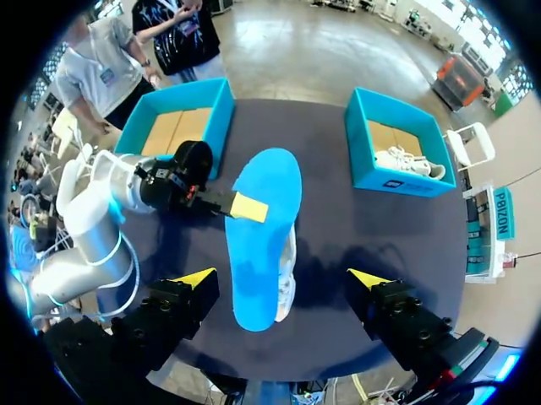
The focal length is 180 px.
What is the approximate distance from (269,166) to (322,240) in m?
0.304

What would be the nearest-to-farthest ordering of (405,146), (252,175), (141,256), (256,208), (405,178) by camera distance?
(256,208), (252,175), (405,178), (141,256), (405,146)

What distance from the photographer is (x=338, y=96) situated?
1.599 m

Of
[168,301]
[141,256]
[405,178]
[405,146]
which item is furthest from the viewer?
[405,146]

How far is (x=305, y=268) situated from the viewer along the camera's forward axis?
45.1cm

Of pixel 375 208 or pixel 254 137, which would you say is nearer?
pixel 375 208

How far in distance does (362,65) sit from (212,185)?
110.25 inches

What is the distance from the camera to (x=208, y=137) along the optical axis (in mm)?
393

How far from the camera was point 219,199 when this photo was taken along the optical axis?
19.2cm

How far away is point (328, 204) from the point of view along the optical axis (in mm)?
492

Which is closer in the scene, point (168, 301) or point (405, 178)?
point (168, 301)

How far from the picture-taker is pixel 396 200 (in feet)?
1.652

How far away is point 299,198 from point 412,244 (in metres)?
0.505

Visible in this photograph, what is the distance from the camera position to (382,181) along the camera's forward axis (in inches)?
17.09

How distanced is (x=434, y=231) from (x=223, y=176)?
771 millimetres

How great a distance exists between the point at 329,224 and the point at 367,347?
1.451 feet

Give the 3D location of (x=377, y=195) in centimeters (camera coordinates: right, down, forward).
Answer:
(29.9, -3.8, 50.4)

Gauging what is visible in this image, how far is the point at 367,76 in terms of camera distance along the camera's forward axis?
1739 mm

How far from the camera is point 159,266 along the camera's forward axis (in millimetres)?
432

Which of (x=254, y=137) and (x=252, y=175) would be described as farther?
(x=254, y=137)

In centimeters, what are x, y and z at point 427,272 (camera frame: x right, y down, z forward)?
(52.2, 23.7, 45.1)

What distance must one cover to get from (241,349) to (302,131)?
71.0 centimetres

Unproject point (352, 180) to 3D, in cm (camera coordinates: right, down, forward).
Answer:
(21.4, -8.4, 51.0)
